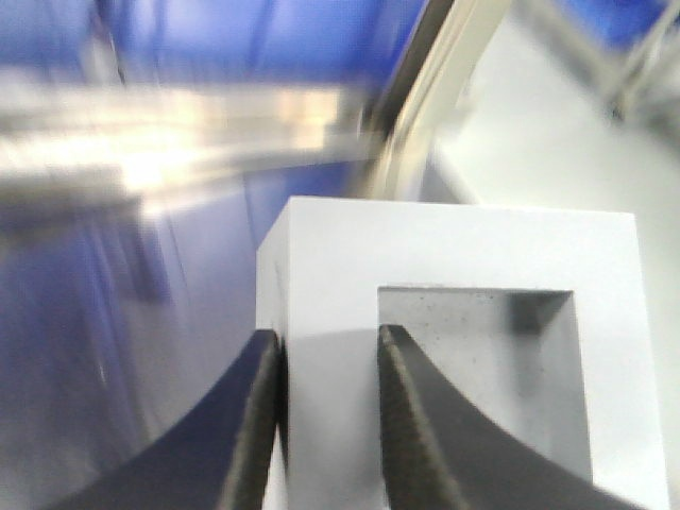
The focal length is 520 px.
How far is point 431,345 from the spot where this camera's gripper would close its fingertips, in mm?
30

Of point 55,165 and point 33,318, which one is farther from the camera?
point 55,165

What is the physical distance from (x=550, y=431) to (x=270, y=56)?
18.18 inches

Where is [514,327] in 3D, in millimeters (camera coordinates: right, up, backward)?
(50, -26, -143)

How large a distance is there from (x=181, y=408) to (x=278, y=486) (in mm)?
272

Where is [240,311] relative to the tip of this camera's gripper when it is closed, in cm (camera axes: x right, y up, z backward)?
(-7.1, -3.3, -30.1)

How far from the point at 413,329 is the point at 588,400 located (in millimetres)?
42

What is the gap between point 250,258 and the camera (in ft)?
1.493

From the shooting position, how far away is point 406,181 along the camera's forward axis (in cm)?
56.6

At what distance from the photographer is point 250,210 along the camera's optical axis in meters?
0.486

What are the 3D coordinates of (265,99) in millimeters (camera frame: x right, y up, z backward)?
(-66, 137, -537)

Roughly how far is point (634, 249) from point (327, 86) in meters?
0.489

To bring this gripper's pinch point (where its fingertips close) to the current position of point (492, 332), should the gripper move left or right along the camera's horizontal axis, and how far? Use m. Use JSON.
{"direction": "right", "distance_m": 0.043}

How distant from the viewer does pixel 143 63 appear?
18.06 inches

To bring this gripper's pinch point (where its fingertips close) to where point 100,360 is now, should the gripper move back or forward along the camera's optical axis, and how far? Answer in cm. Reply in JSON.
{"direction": "forward", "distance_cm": 24.6}

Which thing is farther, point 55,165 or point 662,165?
point 662,165

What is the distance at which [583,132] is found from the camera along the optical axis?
2.130m

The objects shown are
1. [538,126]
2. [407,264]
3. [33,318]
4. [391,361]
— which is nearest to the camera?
[391,361]

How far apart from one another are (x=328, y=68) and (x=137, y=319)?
333 millimetres

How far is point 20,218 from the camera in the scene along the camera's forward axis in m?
0.414

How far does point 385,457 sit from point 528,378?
5.3cm

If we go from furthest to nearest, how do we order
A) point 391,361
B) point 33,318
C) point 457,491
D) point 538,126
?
point 538,126 > point 33,318 > point 391,361 > point 457,491

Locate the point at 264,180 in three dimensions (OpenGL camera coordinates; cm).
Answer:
(-6.4, 5.2, -51.4)

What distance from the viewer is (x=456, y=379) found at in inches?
5.35

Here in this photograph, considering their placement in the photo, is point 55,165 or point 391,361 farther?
point 55,165

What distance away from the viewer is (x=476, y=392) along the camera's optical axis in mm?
137

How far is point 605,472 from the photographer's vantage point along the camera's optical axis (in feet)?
0.389
